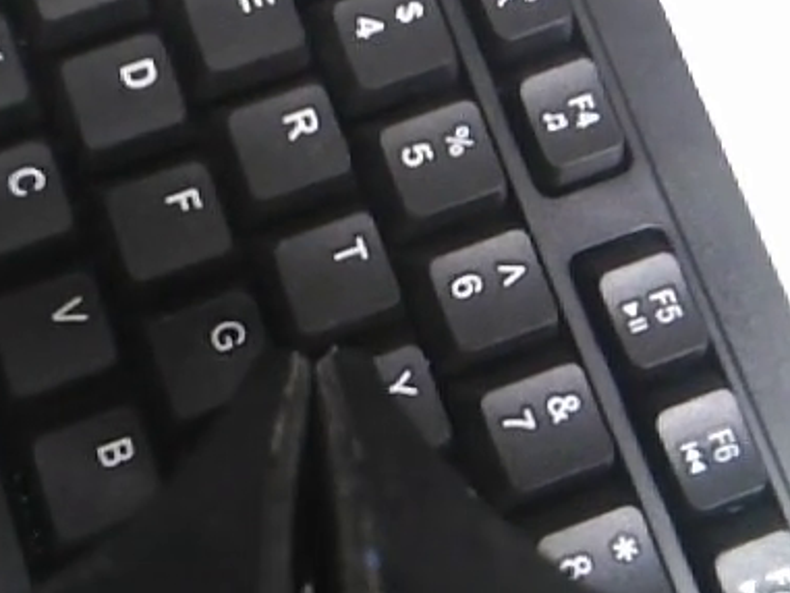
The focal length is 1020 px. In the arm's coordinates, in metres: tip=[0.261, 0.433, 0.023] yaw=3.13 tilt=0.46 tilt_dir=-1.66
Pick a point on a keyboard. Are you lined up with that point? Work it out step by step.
Keyboard: at (81, 73)
Where the gripper would land: (304, 460)
Offset right in the image ≈ -0.032 m
Offset up in the image ≈ 0.051 m
Image right, in the arm's axes = (cos(yaw), sin(yaw)) = (cos(3.13), sin(3.13)) = (-1.000, 0.012)
Image up, in the arm's axes = (-sin(yaw), cos(yaw)) = (-0.012, -1.000)
Move = offset right × image right + offset up × image up = -0.032 × (-1.000, 0.012) + 0.051 × (-0.012, -1.000) = (0.031, -0.051) m
Goal = tip + move = (0.261, 0.433) + (0.031, -0.051) = (0.292, 0.382) m
Distance to move = √(0.031² + (-0.051)²) = 0.060 m
Lined up (within 0.02 m)? 0.060 ≥ 0.02, so no
